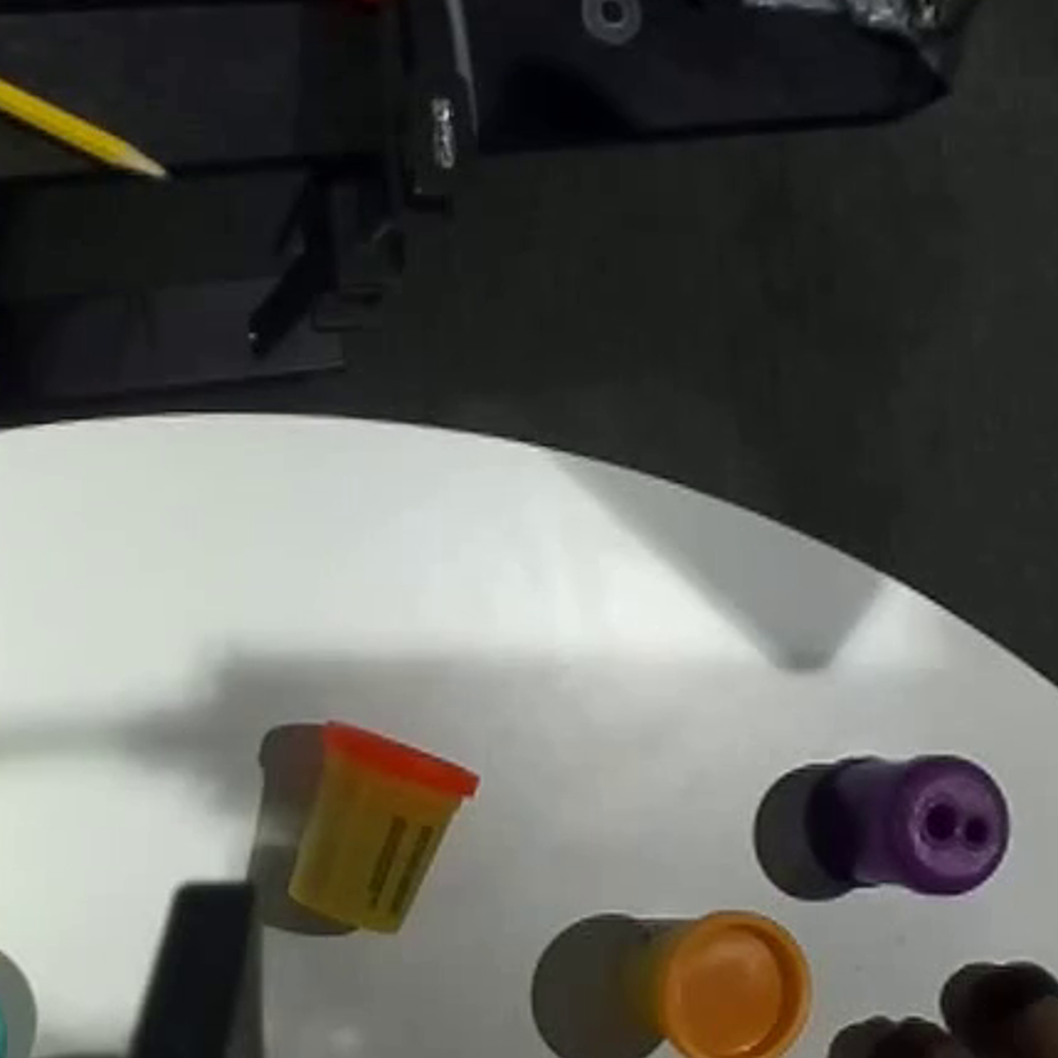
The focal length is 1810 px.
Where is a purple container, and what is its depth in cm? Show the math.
Position in the image: (901, 815)
Edge pixels: (807, 824), (1007, 824)
Span in pixels = 1007 - 807 = 200 px
True span ≈ 6.4 cm
Depth = focal length * true span / span in pixels = 1810 * 6.4 / 200 = 57.9 cm
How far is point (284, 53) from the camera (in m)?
0.557
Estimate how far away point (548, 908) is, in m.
0.604
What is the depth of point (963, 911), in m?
0.646
